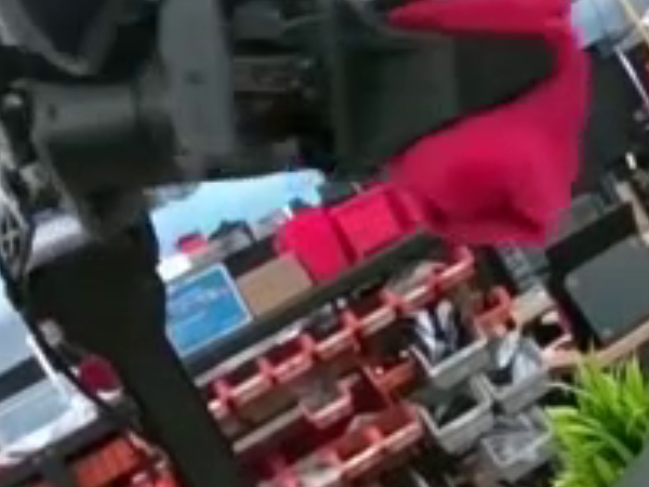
(1) I'd like the distance from the camera to pixel x=82, y=485. Use metres. Number only.
Solution: 2.86
(2) I'd like the distance from the camera to pixel x=322, y=355. Use metres. Number only.
Solution: 2.48
(3) I'd like the distance from the camera to pixel x=37, y=449. Use metres. Number only.
Solution: 2.89
(4) I'd like the distance from the camera to pixel x=345, y=410. Use metres. Number only.
Solution: 2.47
(5) I'd like the distance from the camera to pixel x=274, y=407. Use metres. Number only.
Solution: 2.49
(6) I'd like the distance from the camera to pixel x=27, y=478. Use metres. Number only.
Solution: 2.90
